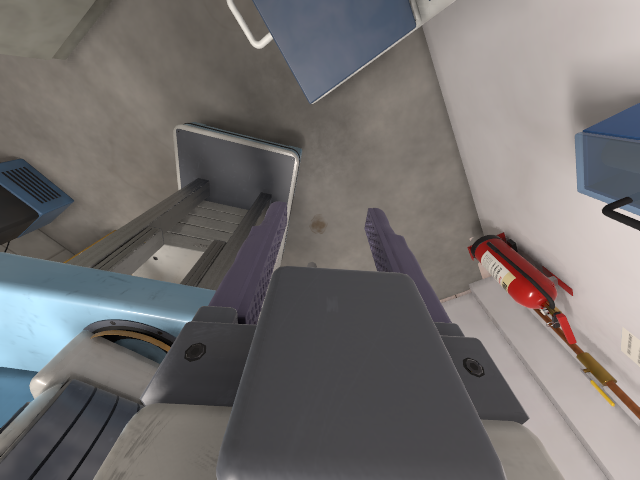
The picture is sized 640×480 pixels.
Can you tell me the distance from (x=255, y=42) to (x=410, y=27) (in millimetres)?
276

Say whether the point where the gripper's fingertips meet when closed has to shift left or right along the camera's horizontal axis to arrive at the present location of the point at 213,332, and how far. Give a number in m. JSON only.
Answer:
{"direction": "left", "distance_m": 0.032}

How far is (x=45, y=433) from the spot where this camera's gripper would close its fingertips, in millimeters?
258

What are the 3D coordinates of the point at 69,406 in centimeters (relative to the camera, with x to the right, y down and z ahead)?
(-20.2, 13.4, 18.7)

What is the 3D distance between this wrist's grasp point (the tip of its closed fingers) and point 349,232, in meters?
1.340

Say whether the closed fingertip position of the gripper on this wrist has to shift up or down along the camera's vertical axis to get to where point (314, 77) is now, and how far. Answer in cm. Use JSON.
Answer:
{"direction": "up", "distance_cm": 29.5}

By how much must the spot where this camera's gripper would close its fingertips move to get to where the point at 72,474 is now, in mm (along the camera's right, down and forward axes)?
(-185, 188, 1)

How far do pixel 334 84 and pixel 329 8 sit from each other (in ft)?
0.355

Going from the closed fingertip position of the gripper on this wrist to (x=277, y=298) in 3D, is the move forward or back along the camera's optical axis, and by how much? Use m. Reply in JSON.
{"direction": "back", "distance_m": 0.125}

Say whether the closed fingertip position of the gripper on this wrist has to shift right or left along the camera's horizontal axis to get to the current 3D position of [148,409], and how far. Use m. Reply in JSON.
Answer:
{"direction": "left", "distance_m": 0.038}

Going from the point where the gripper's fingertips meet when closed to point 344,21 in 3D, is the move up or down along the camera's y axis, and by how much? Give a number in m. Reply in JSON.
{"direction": "up", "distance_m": 0.362}

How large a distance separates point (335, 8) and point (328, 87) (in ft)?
0.370

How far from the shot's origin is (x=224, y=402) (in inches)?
1.84

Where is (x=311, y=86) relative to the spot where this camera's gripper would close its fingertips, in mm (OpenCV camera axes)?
(-22, -283, 287)

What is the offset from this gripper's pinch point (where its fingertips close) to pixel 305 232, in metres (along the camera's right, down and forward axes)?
(-0.099, -0.031, 1.335)

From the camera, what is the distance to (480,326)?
1.528 metres

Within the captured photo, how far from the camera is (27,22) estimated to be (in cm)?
79.8

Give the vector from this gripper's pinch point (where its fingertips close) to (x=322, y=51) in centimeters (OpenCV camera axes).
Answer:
(0.0, -32.8, 25.8)

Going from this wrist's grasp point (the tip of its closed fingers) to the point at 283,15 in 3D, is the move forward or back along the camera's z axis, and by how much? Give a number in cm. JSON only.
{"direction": "forward", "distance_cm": 23.3}

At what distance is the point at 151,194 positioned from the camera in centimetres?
138.9
